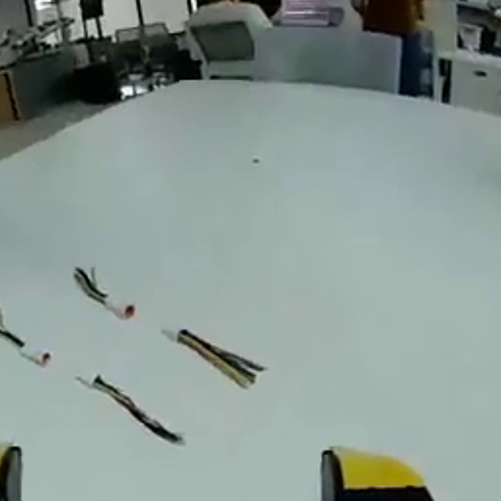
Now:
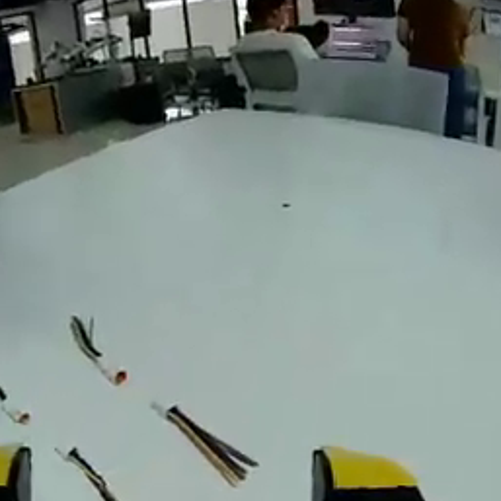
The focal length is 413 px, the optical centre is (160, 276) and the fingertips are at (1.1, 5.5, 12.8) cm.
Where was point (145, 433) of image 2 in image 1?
[159, 354]
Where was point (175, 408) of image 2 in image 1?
[185, 330]
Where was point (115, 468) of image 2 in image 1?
[138, 387]
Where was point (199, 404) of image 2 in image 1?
[204, 326]
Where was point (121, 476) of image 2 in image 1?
[144, 393]
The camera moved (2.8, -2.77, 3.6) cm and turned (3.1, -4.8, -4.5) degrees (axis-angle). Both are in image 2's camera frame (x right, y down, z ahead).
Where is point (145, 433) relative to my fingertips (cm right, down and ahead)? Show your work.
Same point in image 1: (159, 354)
Lens distortion: too large to triangulate
Depth by eye ≈ 24.9 cm
Right of the camera ≈ -1.0 cm
Down from the camera ≈ 10.0 cm
Offset = (right, down, depth) - fingertips = (-1.0, 10.0, 24.9) - (1.1, 5.5, 12.8) = (-2.1, 4.5, 12.1) cm
Between the fingers? no
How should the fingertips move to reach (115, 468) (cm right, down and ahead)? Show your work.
Same point in image 1: (138, 387)
Lens distortion: too large to triangulate
Depth by eye ≈ 22.7 cm
Right of the camera ≈ -2.7 cm
Down from the camera ≈ 11.5 cm
Offset = (right, down, depth) - fingertips = (-2.7, 11.5, 22.7) - (1.1, 5.5, 12.8) = (-3.8, 6.0, 9.9) cm
Between the fingers? no
